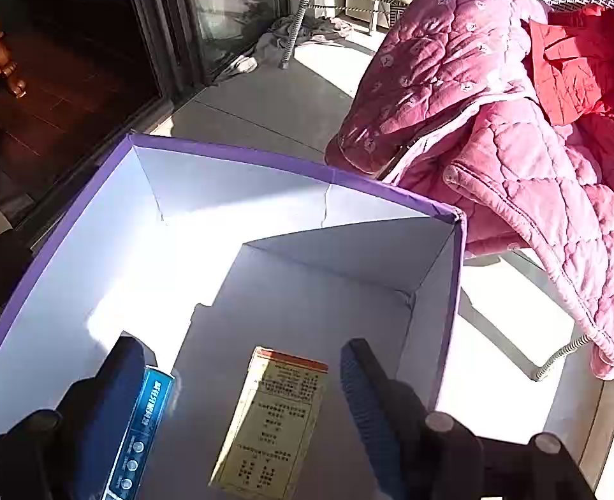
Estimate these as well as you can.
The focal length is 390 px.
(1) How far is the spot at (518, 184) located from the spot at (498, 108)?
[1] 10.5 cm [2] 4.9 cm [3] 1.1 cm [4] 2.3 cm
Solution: [1]
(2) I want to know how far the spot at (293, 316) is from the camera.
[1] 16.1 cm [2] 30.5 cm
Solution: [2]
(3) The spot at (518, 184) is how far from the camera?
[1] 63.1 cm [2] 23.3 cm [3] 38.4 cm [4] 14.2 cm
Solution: [3]
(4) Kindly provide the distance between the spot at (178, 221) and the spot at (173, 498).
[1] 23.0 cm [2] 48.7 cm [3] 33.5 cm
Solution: [1]
